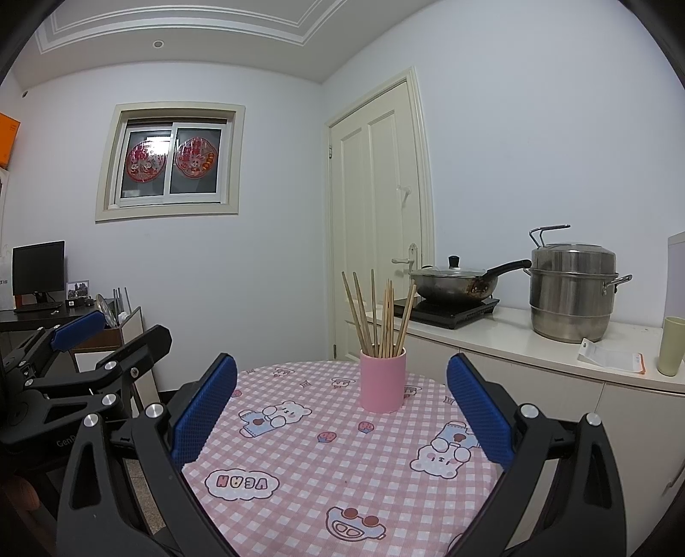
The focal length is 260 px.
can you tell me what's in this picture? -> a room with a pink checked tablecloth on a table, a cup of chopstick-like sticks on it, a pan and a steel pot on a white counter, and dark gripper arms with blue pads in the foreground.
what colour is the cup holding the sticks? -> pink
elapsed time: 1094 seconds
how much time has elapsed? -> 1094 seconds have elapsed.
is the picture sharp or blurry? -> mostly sharp
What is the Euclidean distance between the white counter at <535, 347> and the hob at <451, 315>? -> Roughly 255 mm in a straight line.
